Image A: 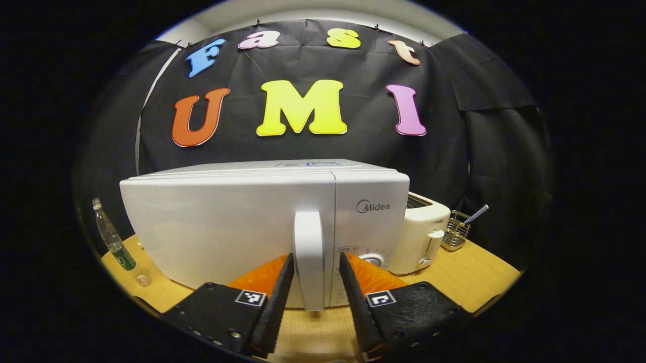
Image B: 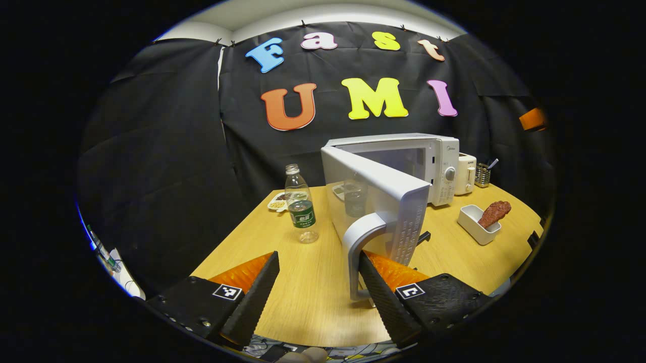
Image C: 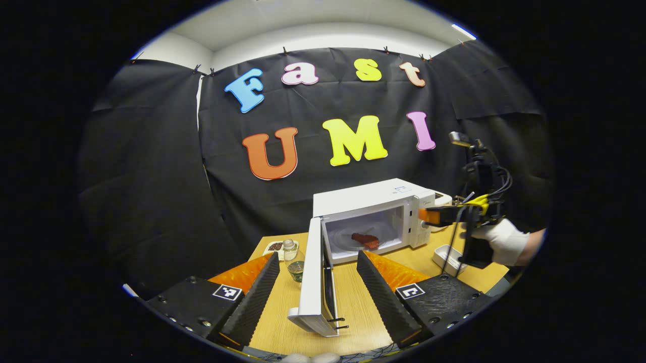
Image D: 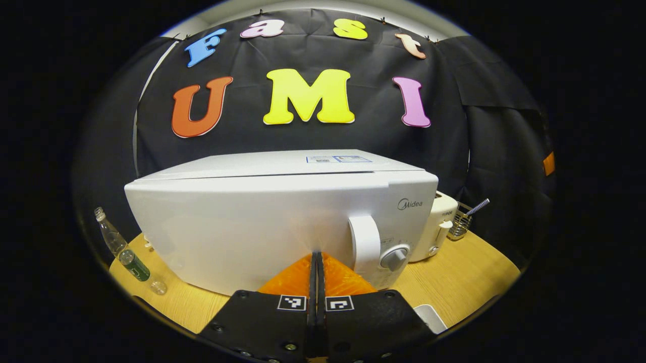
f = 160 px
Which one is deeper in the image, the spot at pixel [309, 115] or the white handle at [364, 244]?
the spot at pixel [309, 115]

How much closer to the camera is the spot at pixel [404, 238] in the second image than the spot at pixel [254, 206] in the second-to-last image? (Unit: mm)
713 millimetres

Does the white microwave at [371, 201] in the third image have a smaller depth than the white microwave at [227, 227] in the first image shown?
no

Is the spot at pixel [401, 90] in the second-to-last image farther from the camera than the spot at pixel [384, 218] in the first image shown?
yes

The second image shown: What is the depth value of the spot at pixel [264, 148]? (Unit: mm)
814 millimetres

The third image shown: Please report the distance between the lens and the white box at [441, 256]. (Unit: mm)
350 millimetres

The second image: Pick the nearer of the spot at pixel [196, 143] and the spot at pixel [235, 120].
the spot at pixel [196, 143]

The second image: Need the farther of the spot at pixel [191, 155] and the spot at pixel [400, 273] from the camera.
the spot at pixel [191, 155]

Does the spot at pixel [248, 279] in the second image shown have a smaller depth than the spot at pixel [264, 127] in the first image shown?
yes

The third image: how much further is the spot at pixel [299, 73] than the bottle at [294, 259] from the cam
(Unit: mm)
399 millimetres

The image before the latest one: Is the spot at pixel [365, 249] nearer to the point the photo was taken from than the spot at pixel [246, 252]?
yes

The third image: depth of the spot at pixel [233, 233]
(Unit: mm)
820 millimetres

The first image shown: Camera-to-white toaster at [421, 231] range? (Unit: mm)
213 millimetres

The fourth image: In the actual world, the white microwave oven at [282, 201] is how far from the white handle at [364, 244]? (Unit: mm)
74 millimetres

